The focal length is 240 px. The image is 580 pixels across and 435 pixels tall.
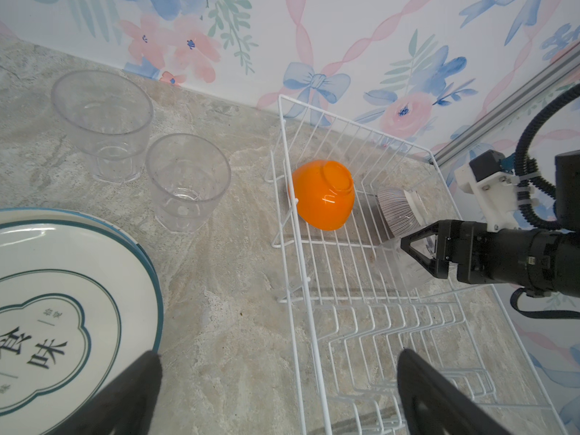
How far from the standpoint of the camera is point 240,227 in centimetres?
34.8

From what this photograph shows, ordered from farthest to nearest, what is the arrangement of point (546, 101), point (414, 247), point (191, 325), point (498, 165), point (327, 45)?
point (546, 101) > point (327, 45) > point (414, 247) > point (498, 165) > point (191, 325)

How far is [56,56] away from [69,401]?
1.363ft

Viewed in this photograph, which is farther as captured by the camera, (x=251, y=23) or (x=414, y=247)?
(x=251, y=23)

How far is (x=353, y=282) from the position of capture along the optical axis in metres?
0.40

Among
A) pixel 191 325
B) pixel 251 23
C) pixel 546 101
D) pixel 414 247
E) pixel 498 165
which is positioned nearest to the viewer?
pixel 191 325

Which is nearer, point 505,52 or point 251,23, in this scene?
point 251,23

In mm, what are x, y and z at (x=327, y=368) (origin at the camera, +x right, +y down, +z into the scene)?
(47, 183, 313)

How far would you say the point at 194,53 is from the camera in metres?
0.41

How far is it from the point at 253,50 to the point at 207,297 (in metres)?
0.39

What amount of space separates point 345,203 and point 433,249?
0.14 m

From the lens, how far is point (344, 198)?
0.37 meters

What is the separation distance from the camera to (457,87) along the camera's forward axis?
1.947ft

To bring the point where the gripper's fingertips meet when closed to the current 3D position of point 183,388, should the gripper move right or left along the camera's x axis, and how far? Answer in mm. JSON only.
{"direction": "left", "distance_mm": 101}

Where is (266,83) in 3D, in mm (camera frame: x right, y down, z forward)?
(-46, -244, 480)

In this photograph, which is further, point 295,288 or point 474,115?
point 474,115

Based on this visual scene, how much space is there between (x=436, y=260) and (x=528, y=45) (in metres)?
0.55

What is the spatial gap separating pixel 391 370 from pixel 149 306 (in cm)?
33.9

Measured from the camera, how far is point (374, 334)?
14.55 inches

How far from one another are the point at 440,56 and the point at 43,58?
681 millimetres

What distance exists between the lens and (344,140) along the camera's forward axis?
1.939ft

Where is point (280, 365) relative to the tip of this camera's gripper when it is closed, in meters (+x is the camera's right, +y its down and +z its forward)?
(-0.007, 0.113, 0.194)

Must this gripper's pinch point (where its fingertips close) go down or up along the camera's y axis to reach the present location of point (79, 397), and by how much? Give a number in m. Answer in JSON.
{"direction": "down", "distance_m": 0.075}

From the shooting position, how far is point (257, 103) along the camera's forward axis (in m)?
0.51

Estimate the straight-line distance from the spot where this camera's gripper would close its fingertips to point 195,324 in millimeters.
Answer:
208

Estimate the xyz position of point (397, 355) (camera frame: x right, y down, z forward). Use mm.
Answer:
(164, 198, 375)

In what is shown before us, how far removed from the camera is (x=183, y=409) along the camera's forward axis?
0.743 feet
